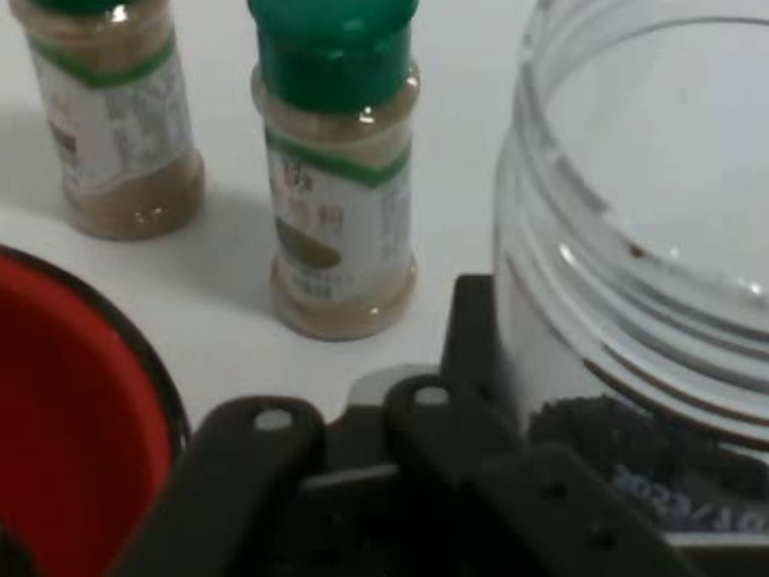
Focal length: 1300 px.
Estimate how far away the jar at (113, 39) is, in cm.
30.9
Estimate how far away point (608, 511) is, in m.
0.11
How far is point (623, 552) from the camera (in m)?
0.10
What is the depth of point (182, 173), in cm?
35.6
